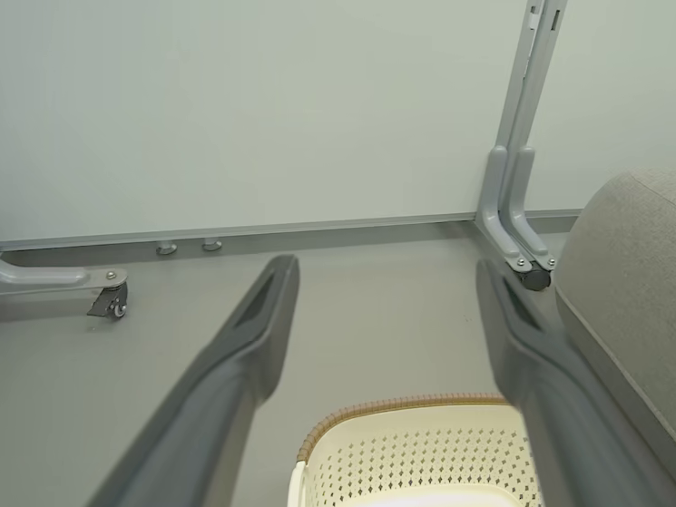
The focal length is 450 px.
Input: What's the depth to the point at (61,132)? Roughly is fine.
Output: 73 centimeters
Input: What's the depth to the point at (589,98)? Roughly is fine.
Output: 86 centimeters
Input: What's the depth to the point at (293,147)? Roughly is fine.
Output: 81 centimeters
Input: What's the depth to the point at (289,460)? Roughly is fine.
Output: 58 centimeters
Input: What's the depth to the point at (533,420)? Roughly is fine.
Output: 7 centimeters
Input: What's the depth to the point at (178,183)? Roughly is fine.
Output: 81 centimeters
